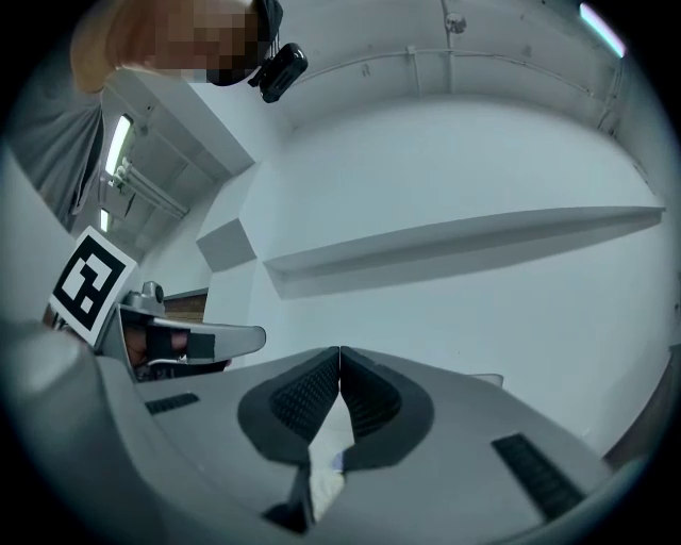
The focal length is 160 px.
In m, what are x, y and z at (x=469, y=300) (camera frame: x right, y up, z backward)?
(0.490, -0.113, -0.508)

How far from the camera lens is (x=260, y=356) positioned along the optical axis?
58.7 cm

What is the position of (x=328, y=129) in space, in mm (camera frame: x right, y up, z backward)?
(-102, 1188, -1091)

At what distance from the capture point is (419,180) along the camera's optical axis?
59.2 centimetres

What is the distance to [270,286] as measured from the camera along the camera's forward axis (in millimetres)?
741

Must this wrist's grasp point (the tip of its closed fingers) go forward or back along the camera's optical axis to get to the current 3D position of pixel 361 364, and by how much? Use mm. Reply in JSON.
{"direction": "back", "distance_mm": 25}

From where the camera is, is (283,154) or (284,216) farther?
(283,154)

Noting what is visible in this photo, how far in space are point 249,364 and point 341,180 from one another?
0.920 metres

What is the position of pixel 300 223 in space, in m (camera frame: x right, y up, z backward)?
(-0.185, 0.222, -0.717)

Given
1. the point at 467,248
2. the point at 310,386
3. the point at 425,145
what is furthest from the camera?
the point at 425,145

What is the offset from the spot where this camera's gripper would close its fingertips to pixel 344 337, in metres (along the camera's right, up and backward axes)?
(0.022, -0.218, -0.513)

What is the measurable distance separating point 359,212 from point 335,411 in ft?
2.632

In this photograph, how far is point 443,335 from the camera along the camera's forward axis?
501mm

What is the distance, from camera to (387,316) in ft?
1.955

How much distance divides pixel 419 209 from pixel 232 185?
1.055 metres

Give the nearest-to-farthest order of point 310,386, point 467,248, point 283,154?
point 310,386 < point 467,248 < point 283,154

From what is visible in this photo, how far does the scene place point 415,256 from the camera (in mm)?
644

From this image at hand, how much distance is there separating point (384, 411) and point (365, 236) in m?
0.550

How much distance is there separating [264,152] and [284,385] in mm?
1349

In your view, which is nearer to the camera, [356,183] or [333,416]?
[333,416]

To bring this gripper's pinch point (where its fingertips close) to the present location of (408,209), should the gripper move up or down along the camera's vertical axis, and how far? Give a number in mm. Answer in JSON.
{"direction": "up", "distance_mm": 285}

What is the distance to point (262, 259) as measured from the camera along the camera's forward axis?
0.714 metres

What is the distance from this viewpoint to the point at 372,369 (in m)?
0.075

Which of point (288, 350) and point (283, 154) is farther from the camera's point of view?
point (283, 154)

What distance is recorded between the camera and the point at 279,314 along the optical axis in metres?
0.755

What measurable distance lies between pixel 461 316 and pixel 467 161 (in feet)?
2.308

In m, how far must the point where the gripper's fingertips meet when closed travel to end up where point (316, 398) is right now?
0.036
